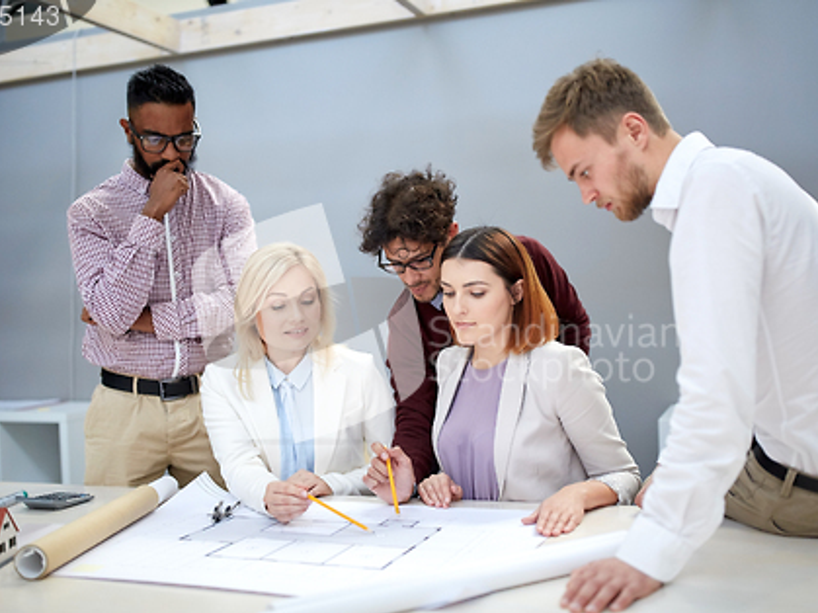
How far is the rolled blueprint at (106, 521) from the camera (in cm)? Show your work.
Opposite edges: (16, 571), (178, 487)
Physical size ≈ 30.9 cm
Size in the image = √((178 - 16)² + (571 - 487)²) = 182 px
Focal length ≈ 730 px
Depth = focal length · physical size / size in the image = 730 · 30.9 / 182 = 123.9 cm
